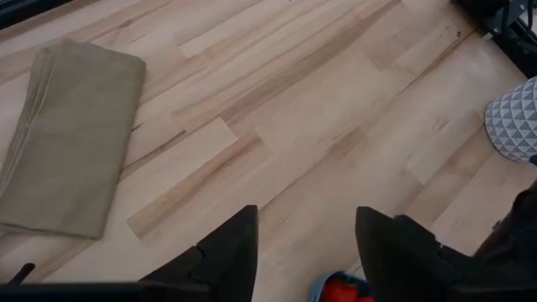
(1) Which way should the wrist camera pan, right or left, to push the white patterned pot seen at (526, 113) out of the image soonest?
Solution: left
(2) Would cropping away the right half of the photo leave the tan cloth seen at (51, 199) in it?
Solution: yes
